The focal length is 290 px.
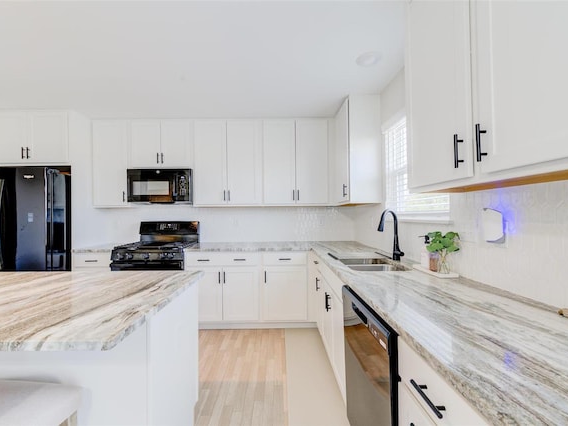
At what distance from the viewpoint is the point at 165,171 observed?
10.7 ft

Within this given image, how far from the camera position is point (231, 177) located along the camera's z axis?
3.42 meters

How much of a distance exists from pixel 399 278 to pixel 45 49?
269cm

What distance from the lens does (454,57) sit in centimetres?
111

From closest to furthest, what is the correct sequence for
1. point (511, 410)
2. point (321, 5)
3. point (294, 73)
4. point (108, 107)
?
point (511, 410), point (321, 5), point (294, 73), point (108, 107)

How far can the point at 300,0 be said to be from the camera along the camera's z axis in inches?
61.2

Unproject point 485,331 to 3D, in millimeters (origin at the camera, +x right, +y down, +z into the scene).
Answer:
(587, 346, 868)

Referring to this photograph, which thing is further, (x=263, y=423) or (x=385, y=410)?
(x=263, y=423)

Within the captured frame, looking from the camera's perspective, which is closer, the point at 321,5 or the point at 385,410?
the point at 385,410

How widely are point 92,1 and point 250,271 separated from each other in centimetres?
245

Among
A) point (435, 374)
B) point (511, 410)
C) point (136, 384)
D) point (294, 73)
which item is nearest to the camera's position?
point (511, 410)

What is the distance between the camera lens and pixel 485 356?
0.72 metres

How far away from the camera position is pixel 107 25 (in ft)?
5.60

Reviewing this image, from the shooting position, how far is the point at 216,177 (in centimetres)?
341

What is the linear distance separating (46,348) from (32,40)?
6.84 ft

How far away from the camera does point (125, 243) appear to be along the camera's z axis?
3626 mm

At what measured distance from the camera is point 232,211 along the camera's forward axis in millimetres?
3686

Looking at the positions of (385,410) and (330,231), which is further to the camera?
(330,231)

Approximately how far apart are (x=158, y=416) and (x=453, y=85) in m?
1.67

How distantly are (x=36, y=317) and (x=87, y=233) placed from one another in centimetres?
280

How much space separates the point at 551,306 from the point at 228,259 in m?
2.57

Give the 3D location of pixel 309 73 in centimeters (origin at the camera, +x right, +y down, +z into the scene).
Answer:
(20, -111, 234)

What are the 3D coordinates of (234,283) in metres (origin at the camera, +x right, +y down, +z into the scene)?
(-0.53, 0.75, 3.11)
